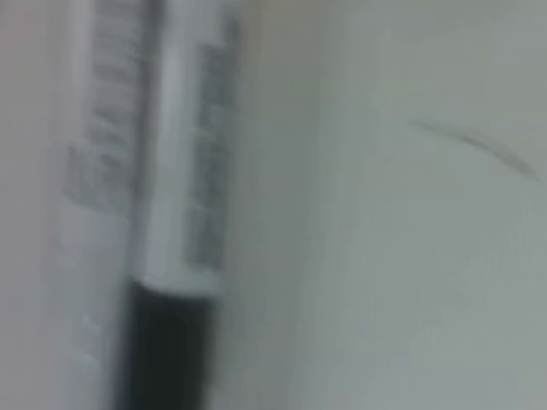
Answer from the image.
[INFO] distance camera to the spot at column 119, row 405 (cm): 20.0
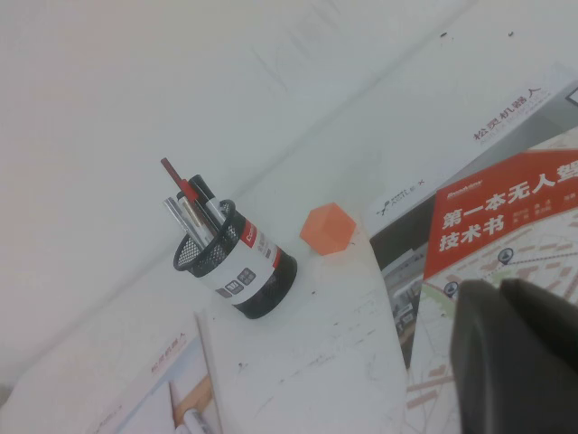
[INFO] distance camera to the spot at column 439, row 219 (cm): 43.5
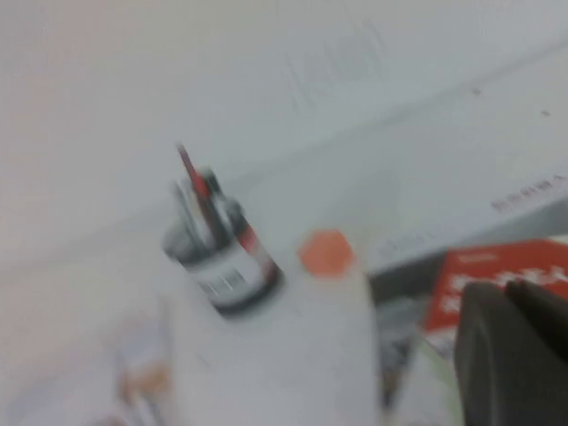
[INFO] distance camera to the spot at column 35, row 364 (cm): 75.5
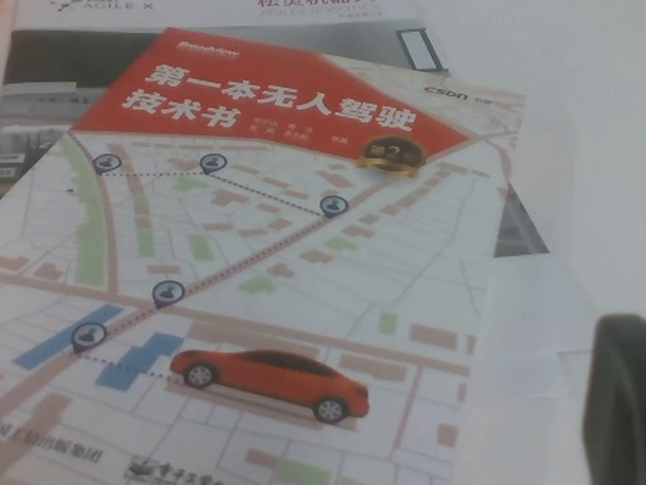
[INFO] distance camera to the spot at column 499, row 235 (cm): 33.7
